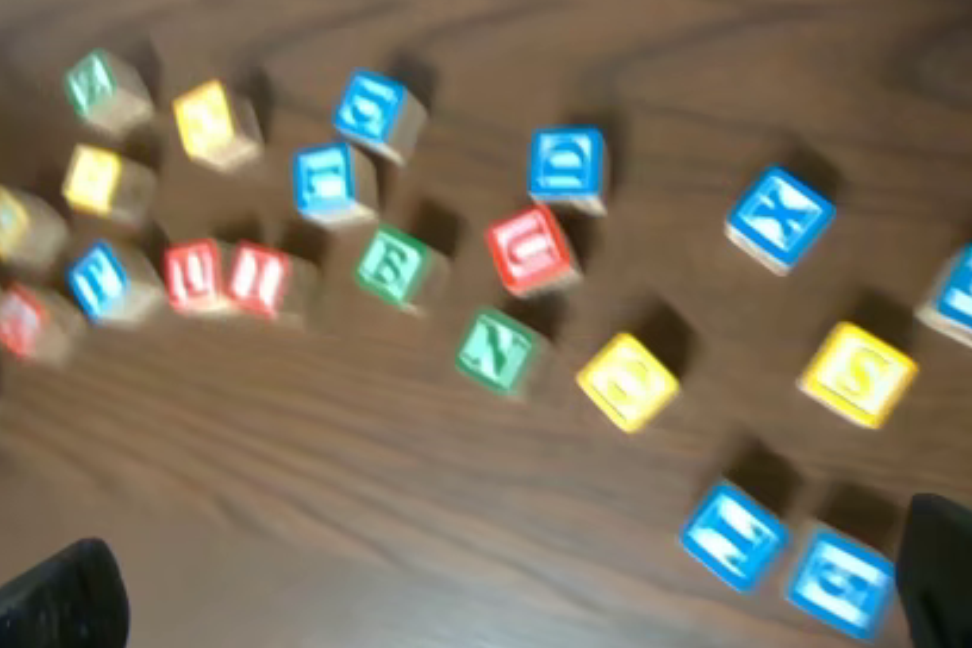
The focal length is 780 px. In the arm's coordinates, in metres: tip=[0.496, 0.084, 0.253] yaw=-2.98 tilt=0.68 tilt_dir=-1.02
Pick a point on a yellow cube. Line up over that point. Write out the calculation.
Yellow cube: at (861, 372)
Where the gripper would land: (662, 492)
Gap right in the image: about 0.078 m
Gap up in the image: about 0.046 m
Image right, in the arm's axes = (cos(yaw), sin(yaw)) = (cos(-2.98), sin(-2.98)) = (-0.987, -0.161)
Image up, in the arm's axes = (-sin(yaw), cos(yaw)) = (0.161, -0.987)
Move = gap right * image right + gap up * image up = 0.078 * (-0.987, -0.161) + 0.046 * (0.161, -0.987) = (-0.070, -0.058) m
Goal = tip + move = (0.496, 0.084) + (-0.070, -0.058) = (0.426, 0.026) m
Length of the move = sqrt((-0.070)^2 + (-0.058)^2) = 0.091 m
Lined up before the move (within 0.02 m)? 0.091 >= 0.02, so no
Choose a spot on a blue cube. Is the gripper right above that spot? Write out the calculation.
Blue cube: at (844, 575)
Where the gripper would land: (662, 492)
Gap right in the image: about 0.067 m
Gap up in the image: about -0.028 m
Image right, in the arm's axes = (cos(yaw), sin(yaw)) = (cos(-2.98), sin(-2.98)) = (-0.987, -0.161)
Image up, in the arm's axes = (-sin(yaw), cos(yaw)) = (0.161, -0.987)
Move = gap right * image right + gap up * image up = 0.067 * (-0.987, -0.161) + (-0.028) * (0.161, -0.987) = (-0.071, 0.017) m
Goal = tip + move = (0.496, 0.084) + (-0.071, 0.017) = (0.425, 0.101) m
Length of the move = sqrt((-0.071)^2 + 0.017^2) = 0.073 m
Lined up (within 0.02 m)? 0.073 >= 0.02, so no
